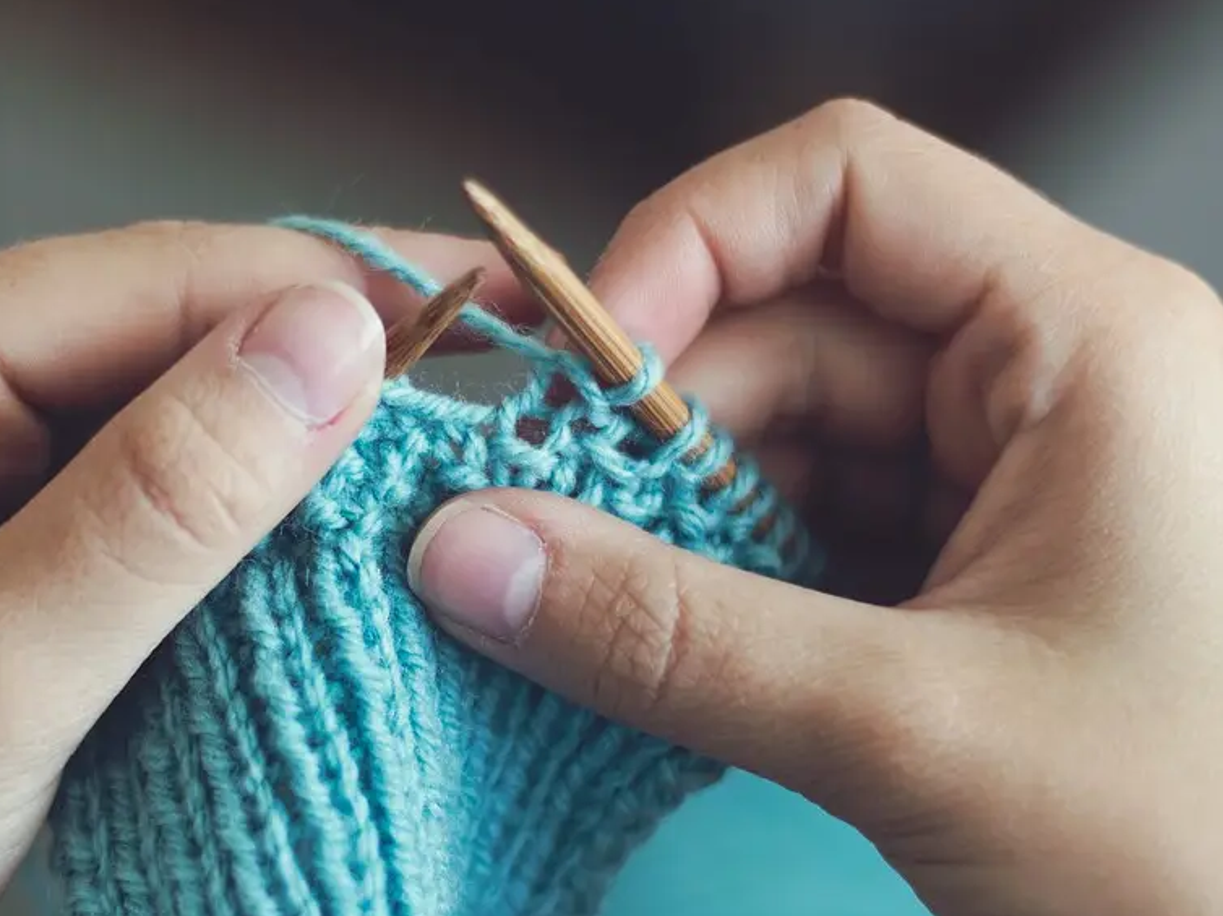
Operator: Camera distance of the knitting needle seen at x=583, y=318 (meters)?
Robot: 0.310
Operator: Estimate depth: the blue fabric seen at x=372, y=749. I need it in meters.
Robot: 0.321
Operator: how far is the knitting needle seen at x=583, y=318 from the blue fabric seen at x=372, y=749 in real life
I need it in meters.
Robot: 0.057
